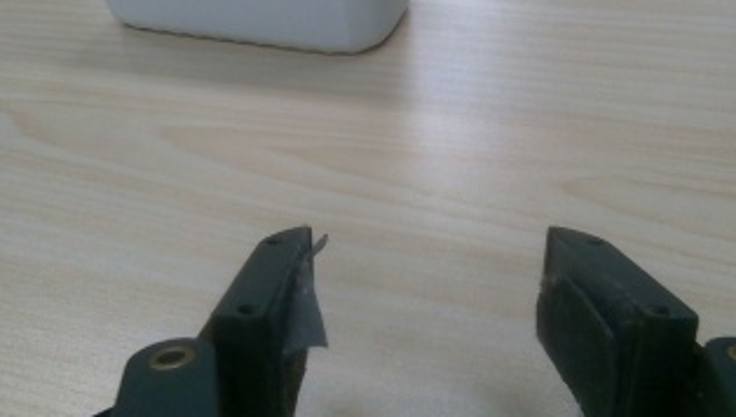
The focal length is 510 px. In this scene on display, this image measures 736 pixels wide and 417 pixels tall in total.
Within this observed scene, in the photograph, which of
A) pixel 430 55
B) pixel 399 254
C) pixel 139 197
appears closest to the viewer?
pixel 399 254

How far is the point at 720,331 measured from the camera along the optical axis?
12.7cm

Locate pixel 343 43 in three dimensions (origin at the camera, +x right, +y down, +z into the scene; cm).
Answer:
(-1.0, -7.0, 22.0)

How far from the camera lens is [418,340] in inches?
5.22

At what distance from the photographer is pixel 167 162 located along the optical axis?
0.19 meters

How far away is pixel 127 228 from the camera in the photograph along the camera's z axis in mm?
168

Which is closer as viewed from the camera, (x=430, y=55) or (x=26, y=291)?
(x=26, y=291)

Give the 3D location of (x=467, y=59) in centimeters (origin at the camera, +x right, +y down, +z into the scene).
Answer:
(4.2, -6.3, 21.8)

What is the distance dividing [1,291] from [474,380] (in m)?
0.14

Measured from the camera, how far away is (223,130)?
19.8cm

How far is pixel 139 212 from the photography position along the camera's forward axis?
172mm

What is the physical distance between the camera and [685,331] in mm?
65

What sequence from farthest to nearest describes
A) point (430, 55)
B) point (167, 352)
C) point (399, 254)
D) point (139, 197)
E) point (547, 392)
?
point (430, 55)
point (139, 197)
point (399, 254)
point (547, 392)
point (167, 352)

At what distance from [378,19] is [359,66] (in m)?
0.02

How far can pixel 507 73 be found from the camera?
0.21 metres

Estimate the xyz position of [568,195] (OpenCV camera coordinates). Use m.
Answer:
(0.064, -0.004, 0.162)

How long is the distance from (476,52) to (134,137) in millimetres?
144

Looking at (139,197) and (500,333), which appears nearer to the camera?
(500,333)

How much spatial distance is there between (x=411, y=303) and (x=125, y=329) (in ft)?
0.26

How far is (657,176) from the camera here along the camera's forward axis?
0.539ft

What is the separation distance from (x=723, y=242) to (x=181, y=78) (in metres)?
0.21

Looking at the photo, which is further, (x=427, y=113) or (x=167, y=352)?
(x=427, y=113)

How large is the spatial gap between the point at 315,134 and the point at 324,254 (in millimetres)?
56
